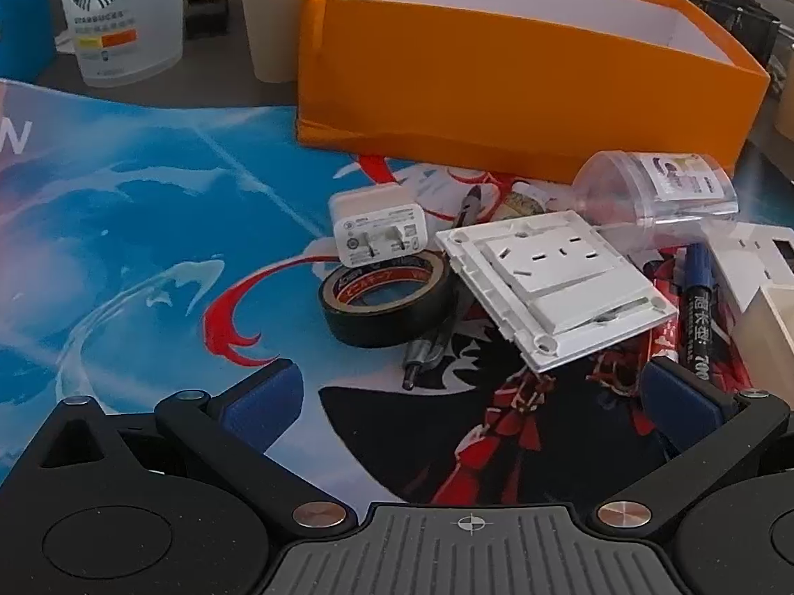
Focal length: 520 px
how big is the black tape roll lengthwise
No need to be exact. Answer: Around 2 inches.
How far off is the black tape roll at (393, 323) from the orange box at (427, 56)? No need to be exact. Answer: Around 6 inches.
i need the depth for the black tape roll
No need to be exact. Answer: Around 8 inches.
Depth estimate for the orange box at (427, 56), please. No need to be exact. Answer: Around 11 inches.
